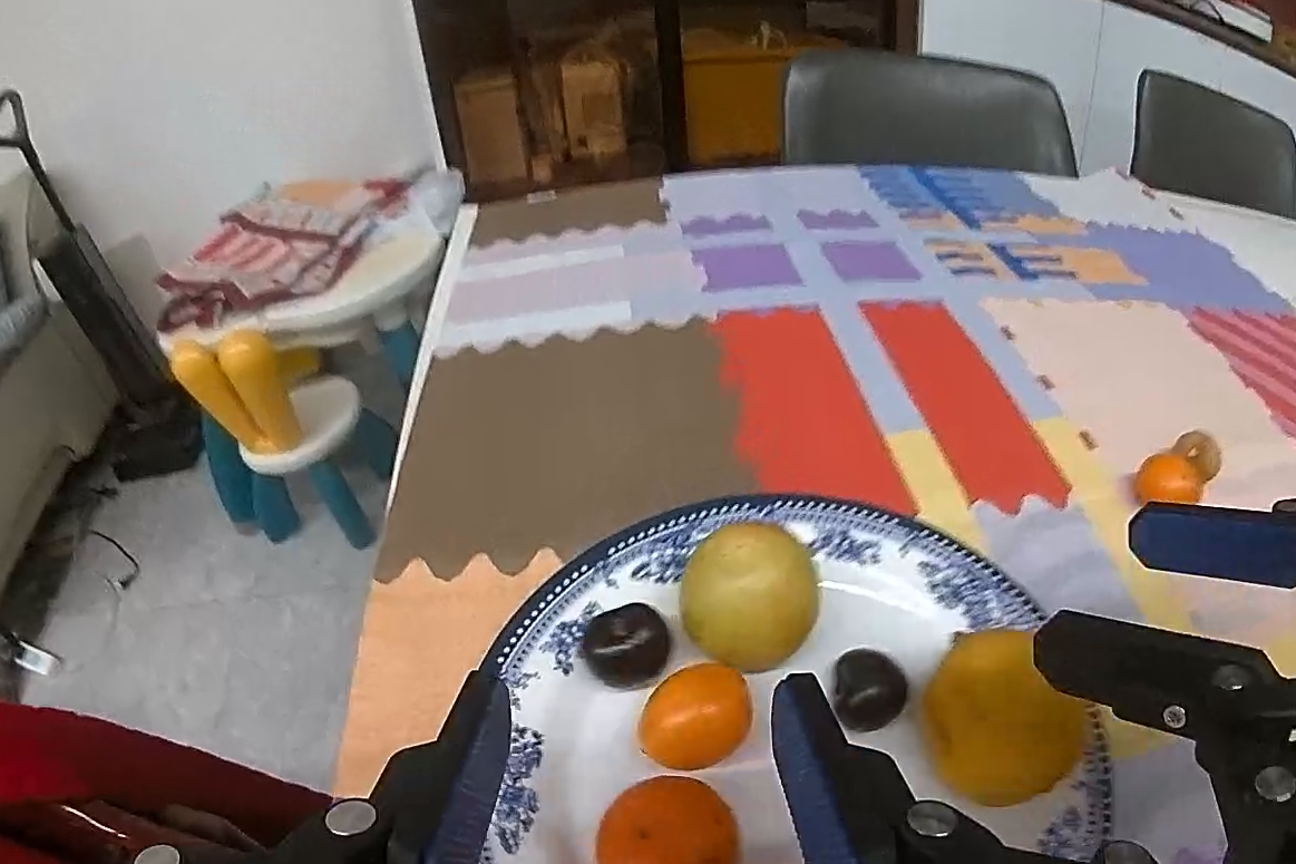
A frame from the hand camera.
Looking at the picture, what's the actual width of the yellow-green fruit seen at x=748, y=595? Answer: 0.047 metres
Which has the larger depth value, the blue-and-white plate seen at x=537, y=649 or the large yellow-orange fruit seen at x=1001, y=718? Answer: The blue-and-white plate
